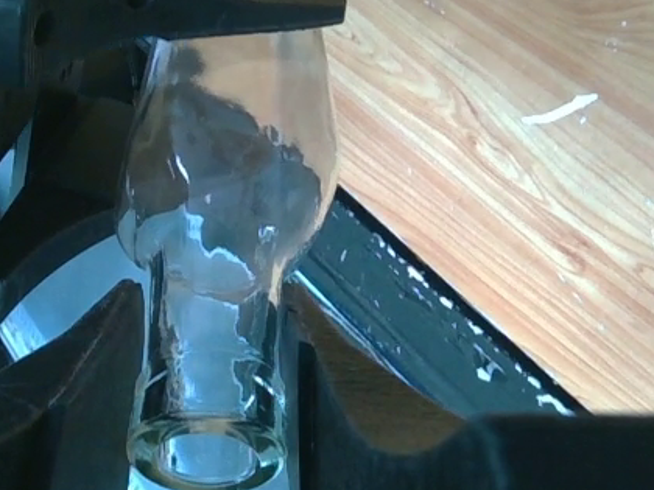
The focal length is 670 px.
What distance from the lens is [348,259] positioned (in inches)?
16.36

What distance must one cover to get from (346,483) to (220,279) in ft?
0.24

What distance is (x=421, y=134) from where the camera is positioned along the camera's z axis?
13.99 inches

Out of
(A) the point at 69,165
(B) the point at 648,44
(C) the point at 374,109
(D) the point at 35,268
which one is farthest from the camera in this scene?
(C) the point at 374,109

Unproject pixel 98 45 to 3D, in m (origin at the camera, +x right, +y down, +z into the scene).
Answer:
(-0.053, -0.047, 0.149)

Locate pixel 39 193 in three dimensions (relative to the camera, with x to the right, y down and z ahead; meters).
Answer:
(-0.084, -0.015, 0.186)

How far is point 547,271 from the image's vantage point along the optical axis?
33.3 centimetres

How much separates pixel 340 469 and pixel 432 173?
29.9 centimetres

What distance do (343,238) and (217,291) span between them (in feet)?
0.93

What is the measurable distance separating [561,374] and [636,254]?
74 millimetres

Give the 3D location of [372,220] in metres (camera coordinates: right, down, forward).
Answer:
(0.025, -0.015, 0.396)

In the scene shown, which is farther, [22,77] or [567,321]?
[567,321]

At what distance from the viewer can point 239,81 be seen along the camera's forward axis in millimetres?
171

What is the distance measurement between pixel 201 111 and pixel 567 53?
19.4cm

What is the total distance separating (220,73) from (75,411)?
10.9cm

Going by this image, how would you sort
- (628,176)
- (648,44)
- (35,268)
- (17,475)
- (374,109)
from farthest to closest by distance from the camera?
(374,109)
(628,176)
(648,44)
(35,268)
(17,475)

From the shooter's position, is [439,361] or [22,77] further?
[439,361]

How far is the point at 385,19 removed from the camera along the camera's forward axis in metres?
0.35

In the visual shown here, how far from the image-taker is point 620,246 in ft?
1.01

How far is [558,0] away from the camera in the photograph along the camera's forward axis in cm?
29.1

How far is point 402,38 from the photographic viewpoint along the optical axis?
0.34 m

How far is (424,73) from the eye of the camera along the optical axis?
0.34 m

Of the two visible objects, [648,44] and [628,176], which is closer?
[648,44]
